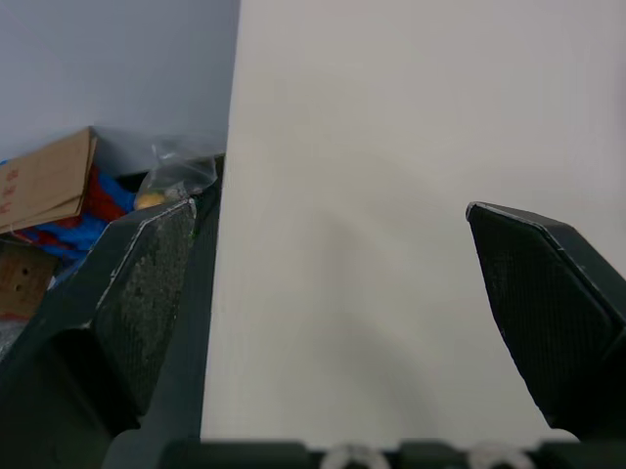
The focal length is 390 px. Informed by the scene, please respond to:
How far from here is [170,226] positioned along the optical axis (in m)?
0.082

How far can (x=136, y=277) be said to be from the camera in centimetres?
6.4

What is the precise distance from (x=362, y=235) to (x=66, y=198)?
0.857 m

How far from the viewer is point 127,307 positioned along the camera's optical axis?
0.201ft

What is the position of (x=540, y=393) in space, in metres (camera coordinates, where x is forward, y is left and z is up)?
(0.070, -0.042, -0.029)

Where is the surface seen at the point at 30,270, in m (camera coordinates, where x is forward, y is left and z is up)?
(0.968, 0.725, -0.092)

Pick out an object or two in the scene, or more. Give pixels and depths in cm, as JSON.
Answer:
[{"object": "cardboard box", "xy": [45, 180], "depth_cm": 86.1}]

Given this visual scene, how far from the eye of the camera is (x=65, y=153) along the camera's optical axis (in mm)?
874

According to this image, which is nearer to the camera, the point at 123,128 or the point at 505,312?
the point at 505,312

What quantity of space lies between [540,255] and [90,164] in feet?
3.146

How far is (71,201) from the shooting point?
80.8 cm

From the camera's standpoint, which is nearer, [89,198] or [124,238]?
[124,238]

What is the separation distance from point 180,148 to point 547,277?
3.069ft

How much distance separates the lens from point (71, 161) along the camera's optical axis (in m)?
0.856

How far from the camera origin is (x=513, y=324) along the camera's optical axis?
0.079m

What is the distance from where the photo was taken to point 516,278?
0.077 m

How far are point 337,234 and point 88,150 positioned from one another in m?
0.877

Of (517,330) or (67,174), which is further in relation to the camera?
(67,174)
